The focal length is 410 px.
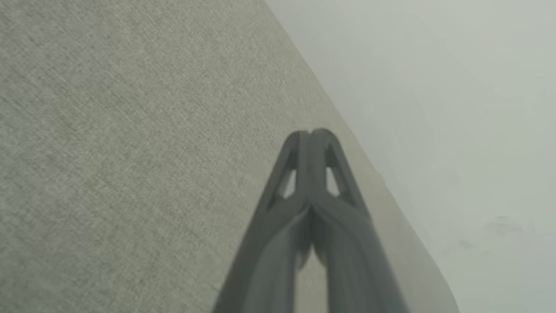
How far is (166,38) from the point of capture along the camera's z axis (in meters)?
0.254

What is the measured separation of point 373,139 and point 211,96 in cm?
53.6

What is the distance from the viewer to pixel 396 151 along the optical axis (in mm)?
768

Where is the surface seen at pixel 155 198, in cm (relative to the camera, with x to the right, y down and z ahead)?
(-5.9, 2.0, 21.3)

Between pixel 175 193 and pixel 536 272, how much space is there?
984mm

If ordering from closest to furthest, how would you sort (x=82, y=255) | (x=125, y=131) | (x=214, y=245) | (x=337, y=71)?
(x=82, y=255)
(x=125, y=131)
(x=214, y=245)
(x=337, y=71)

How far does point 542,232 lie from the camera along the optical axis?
83.3 cm

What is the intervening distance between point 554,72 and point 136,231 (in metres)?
0.672

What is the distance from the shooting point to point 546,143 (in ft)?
2.273

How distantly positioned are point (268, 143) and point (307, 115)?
0.269ft

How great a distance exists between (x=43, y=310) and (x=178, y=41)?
16.3cm

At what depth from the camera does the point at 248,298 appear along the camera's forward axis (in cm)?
6.5

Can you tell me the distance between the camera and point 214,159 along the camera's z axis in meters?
0.255

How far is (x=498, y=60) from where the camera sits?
2.006ft

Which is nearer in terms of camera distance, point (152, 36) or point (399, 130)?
point (152, 36)

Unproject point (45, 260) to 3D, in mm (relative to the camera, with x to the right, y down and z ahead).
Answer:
(-86, 38, 167)

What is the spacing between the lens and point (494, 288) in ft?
3.206

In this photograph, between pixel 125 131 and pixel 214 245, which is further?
pixel 214 245

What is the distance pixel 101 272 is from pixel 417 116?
0.627 metres

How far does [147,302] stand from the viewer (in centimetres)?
19.5

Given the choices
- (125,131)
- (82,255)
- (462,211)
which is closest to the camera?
(82,255)

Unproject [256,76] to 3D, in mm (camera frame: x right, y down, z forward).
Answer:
(-17, -64, 327)

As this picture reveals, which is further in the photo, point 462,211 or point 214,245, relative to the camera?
point 462,211
